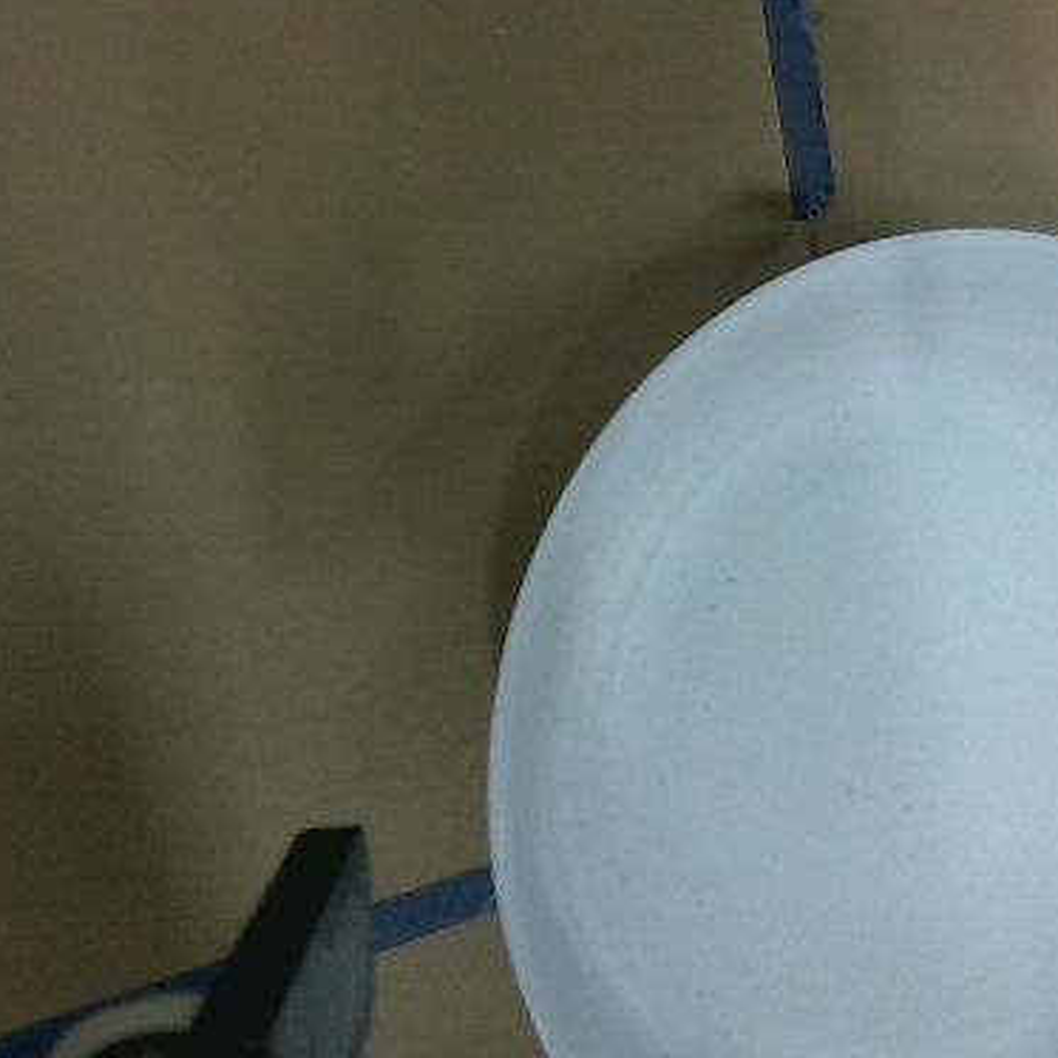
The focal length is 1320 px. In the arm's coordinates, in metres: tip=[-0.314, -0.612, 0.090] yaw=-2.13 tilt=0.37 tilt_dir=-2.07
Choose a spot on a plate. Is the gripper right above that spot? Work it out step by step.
Plate: at (971, 563)
Going straight down, the gripper lands at: (555, 659)
Offset right in the image ≈ 0.095 m
Offset up in the image ≈ 0.006 m
Image right, in the arm's axes = (cos(yaw), sin(yaw)) = (cos(-2.13), sin(-2.13)) = (-0.531, -0.848)
Image up, in the arm's axes = (-sin(yaw), cos(yaw)) = (0.848, -0.531)
Move = offset right · image right + offset up · image up = 0.095 · (-0.531, -0.848) + 0.006 · (0.848, -0.531) = (-0.045, -0.084) m
Goal = tip + move = (-0.314, -0.612) + (-0.045, -0.084) = (-0.359, -0.696) m
Distance to move = √((-0.045)² + (-0.084)²) = 0.095 m
Lined up (within 0.02 m)? 0.095 ≥ 0.02, so no
